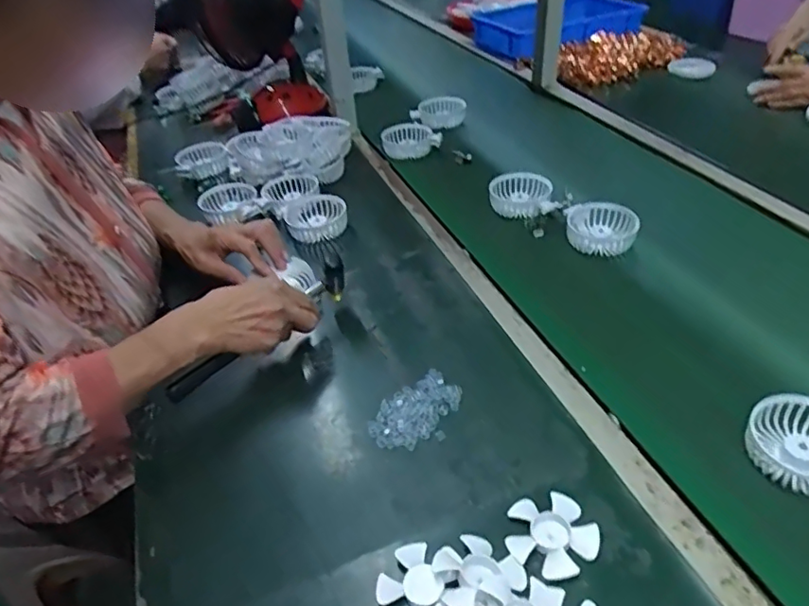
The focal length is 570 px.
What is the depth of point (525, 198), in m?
0.83
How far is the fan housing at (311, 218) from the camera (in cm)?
84.4
